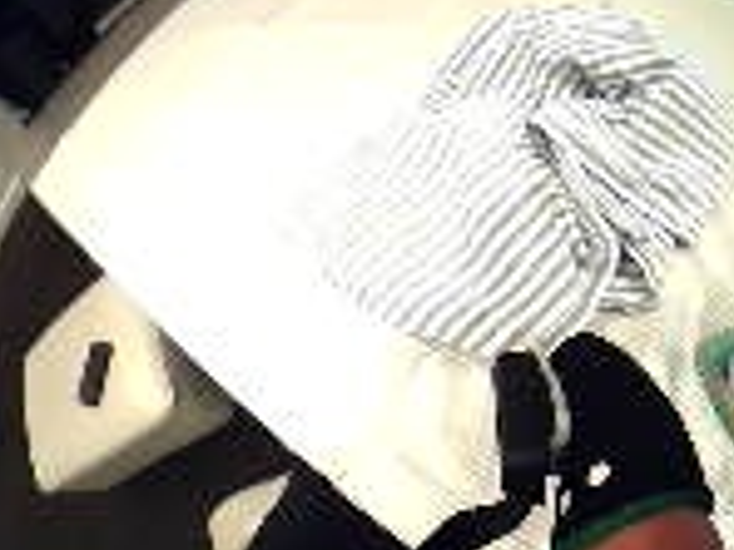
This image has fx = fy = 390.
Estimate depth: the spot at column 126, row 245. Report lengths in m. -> roughly 0.419 m
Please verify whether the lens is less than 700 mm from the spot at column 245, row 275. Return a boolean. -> true
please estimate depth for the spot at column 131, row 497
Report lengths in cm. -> roughly 90.5 cm
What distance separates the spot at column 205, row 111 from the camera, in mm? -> roughly 468 mm
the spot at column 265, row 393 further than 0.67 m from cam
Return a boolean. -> false
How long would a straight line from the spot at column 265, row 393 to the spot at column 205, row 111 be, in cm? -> roughly 38.3 cm
